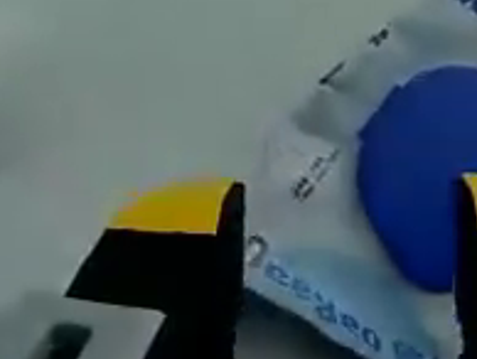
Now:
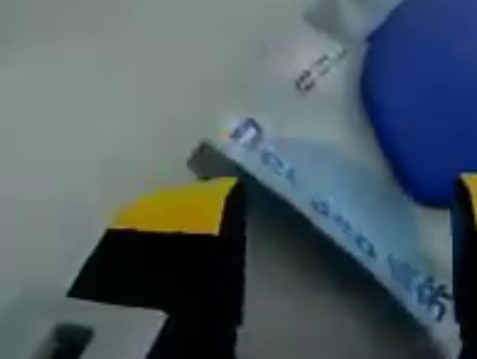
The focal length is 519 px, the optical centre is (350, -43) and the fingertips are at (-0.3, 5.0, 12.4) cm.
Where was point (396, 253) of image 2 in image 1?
[401, 338]
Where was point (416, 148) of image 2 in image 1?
[415, 237]
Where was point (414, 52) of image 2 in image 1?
[407, 140]
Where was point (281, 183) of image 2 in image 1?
[286, 294]
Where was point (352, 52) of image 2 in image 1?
[345, 151]
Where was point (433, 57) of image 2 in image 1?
[426, 142]
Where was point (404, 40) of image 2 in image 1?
[396, 129]
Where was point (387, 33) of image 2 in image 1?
[379, 124]
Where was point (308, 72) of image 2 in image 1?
[305, 178]
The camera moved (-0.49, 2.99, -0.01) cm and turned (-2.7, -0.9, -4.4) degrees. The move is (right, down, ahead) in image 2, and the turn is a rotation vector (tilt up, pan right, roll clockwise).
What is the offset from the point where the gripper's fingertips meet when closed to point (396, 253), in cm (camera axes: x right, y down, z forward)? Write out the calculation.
Match in image 1: (401, 338)
Lens distortion: too large to triangulate
Depth by eye ≈ 13.9 cm
Right of the camera ≈ 1.4 cm
Down from the camera ≈ 9.0 cm
Offset = (right, down, depth) - fingertips = (1.4, 9.0, 13.9) - (-0.3, 5.0, 12.4) = (1.7, 4.0, 1.5) cm
If I closed now, would that point be between the fingertips? no
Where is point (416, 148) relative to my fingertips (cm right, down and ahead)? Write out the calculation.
Match in image 1: (415, 237)
Lens distortion: too large to triangulate
Depth by eye ≈ 17.2 cm
Right of the camera ≈ 2.3 cm
Down from the camera ≈ 6.7 cm
Offset = (right, down, depth) - fingertips = (2.3, 6.7, 17.2) - (-0.3, 5.0, 12.4) = (2.6, 1.7, 4.8) cm
If I closed now, would that point be between the fingertips? no
